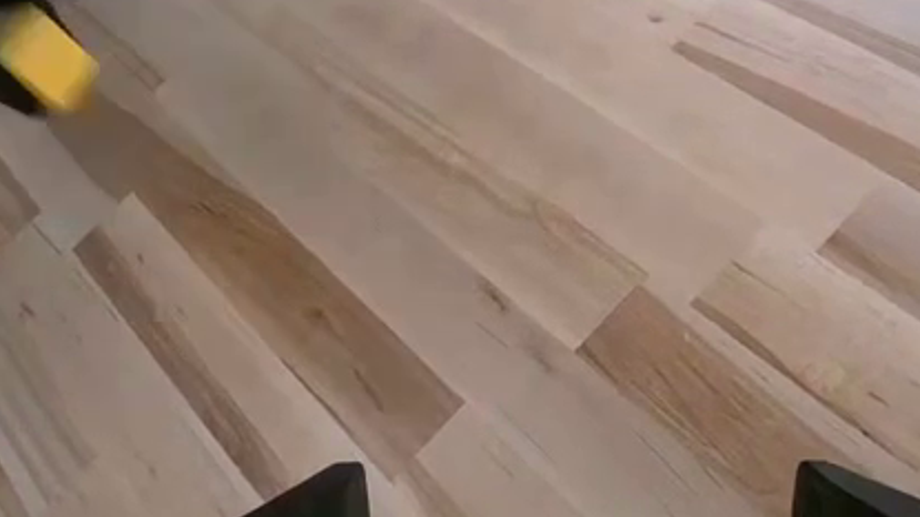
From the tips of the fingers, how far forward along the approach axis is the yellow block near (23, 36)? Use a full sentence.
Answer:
Depth-wise, along the approach, the yellow block near (23, 36) lies in front of the fingers by 26.3 centimeters.
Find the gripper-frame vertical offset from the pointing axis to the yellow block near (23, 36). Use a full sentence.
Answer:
In the gripper's own frame, the vertical correction needed to align with the yellow block near (23, 36) is 8.3 centimeters up.
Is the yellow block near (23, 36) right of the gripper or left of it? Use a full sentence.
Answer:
The lateral correction needed for the yellow block near (23, 36) is to the left.
